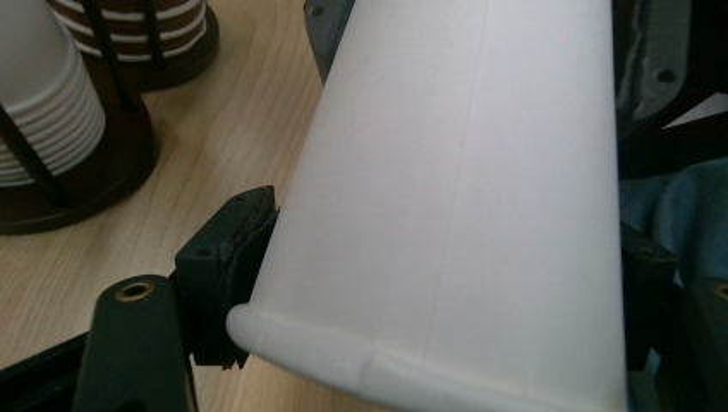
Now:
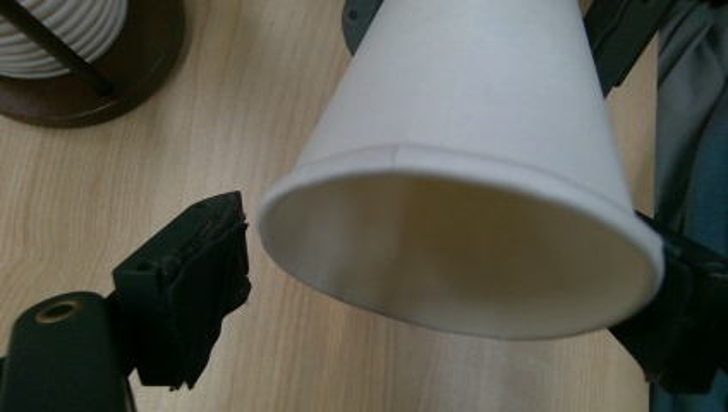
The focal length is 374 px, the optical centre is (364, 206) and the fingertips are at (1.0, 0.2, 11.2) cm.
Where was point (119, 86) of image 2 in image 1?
[75, 199]
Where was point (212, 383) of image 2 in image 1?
out of view
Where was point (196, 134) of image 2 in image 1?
[141, 248]
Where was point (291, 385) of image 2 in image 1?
out of view
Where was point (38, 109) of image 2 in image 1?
out of view
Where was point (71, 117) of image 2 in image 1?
[15, 224]
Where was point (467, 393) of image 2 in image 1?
out of view
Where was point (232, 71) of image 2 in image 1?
[187, 195]
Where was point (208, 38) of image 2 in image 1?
[170, 167]
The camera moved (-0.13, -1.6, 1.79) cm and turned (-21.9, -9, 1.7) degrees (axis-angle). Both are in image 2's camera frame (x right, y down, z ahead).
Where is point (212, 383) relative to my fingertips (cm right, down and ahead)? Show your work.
In image 1: out of view, so can't triangulate
Depth ≈ 16.3 cm
Right of the camera = (x - centre x) * depth / focal length = (212 - 364) * 16.3 / 374 = -6.6 cm
Down from the camera = (y - centre y) * depth / focal length = (383 - 206) * 16.3 / 374 = 7.7 cm
From the fingertips = (right, down, depth) - fingertips = (-6.6, 7.7, 16.3) - (1.0, 0.2, 11.2) = (-7.6, 7.5, 5.1) cm
Is that point where the fingertips would close? no
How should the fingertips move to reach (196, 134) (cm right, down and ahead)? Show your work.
In image 1: (141, 248)
Lens distortion: small
With the camera's turn undone = (141, 248) rotated by (21.9, 9, -1.7) degrees = (209, 110)
Shift in y = 110 - 134 = -24 px
Pixels from centre = 110 - 206 = -96 px
Depth = (focal length * move down - pixels from centre * move ahead) / shift = (374 * (-1.6) - (-96) * 1.79) / (-24) = (-598.4 - (-171.84)) / (-24) = -426.56 / (-24) = 17.8 cm
Right of the camera = (x - centre x) * depth / focal length = (196 - 364) * 17.8 / 374 = -8.0 cm
Down from the camera = (y - centre y) * depth / focal length = (134 - 206) * 17.8 / 374 = -3.4 cm
From the fingertips = (right, down, depth) - fingertips = (-8.0, -3.4, 17.8) - (1.0, 0.2, 11.2) = (-9.0, -3.6, 6.6) cm
Is that point where the fingertips would close? no
